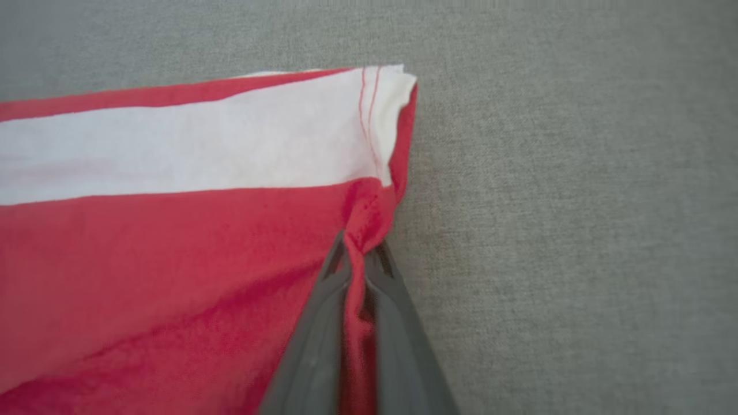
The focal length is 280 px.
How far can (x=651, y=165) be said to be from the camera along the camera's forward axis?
0.102m

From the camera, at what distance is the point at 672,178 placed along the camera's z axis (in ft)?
0.327

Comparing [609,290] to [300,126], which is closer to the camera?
[609,290]

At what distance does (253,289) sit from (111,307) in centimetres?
5.8

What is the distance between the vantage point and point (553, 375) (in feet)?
0.289

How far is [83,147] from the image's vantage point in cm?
12.4

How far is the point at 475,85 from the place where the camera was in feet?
0.389

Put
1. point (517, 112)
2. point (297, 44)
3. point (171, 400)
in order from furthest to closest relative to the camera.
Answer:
point (297, 44) → point (517, 112) → point (171, 400)

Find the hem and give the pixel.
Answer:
[398,144]

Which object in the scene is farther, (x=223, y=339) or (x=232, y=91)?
(x=232, y=91)

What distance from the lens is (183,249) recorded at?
0.355ft

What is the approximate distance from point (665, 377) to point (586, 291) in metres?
0.035

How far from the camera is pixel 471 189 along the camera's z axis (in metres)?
0.106

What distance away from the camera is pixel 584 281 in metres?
0.094

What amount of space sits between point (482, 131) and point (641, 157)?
0.060 m

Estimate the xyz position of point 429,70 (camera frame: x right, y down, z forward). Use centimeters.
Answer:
(2.7, -7.0, 12.3)

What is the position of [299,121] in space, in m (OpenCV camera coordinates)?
(-0.029, -0.044, 0.116)

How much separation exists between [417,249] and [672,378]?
0.091 meters
